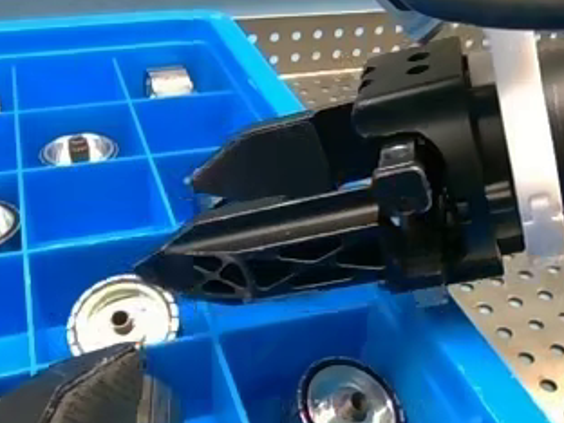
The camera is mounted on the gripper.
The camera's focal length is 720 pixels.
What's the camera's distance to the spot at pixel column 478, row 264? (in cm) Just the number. 17.5
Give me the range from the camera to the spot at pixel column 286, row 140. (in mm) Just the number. 216
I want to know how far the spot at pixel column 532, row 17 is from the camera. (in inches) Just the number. 4.6
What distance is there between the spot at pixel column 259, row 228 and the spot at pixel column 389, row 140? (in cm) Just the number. 4.2
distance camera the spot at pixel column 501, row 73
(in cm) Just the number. 15.7
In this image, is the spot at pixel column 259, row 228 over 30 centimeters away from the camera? No
